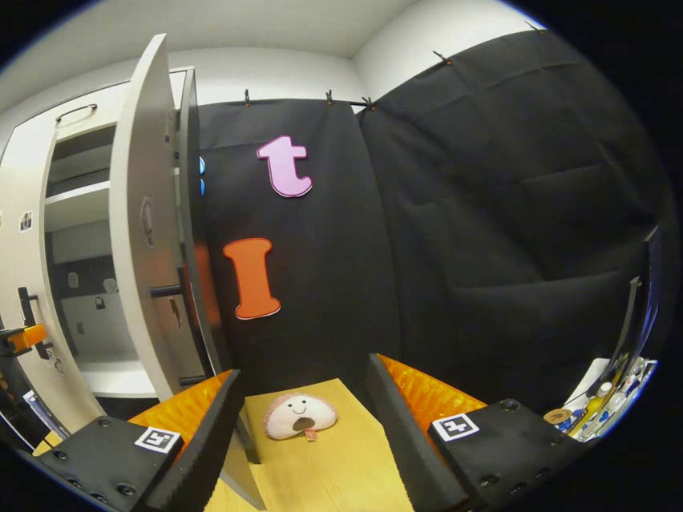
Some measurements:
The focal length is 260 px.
How far back from the lens is point (x=402, y=166)?
a: 5433 mm
b: 1020 mm
c: 3111 mm
d: 1782 mm
b: 1020 mm
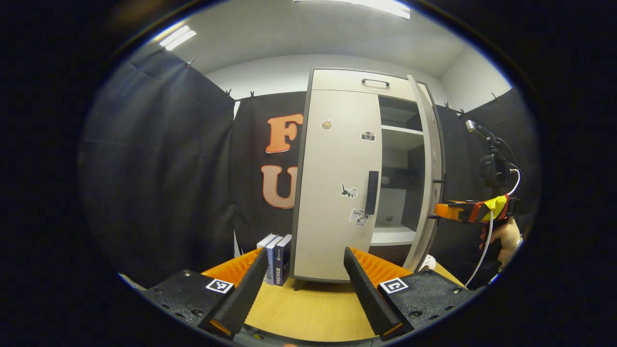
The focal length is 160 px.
How far back from the lens is point (x=309, y=157)?
a: 293 mm
b: 486 mm
c: 807 mm
b: 486 mm
